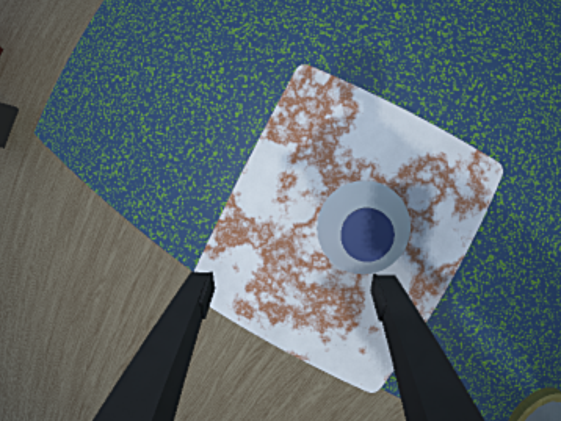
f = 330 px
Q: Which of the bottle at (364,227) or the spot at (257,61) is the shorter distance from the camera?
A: The bottle at (364,227).
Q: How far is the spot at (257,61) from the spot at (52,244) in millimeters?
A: Roughly 1587 millimetres.
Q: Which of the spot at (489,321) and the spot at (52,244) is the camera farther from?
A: The spot at (52,244).
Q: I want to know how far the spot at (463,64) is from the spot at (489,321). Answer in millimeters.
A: Roughly 283 millimetres.
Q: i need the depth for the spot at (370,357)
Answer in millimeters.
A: Roughly 331 millimetres.
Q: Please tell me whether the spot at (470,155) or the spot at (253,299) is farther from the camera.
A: The spot at (253,299).
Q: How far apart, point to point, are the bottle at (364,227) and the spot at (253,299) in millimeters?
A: Roughly 211 millimetres.
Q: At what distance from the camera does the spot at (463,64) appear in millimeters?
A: Roughly 301 millimetres.
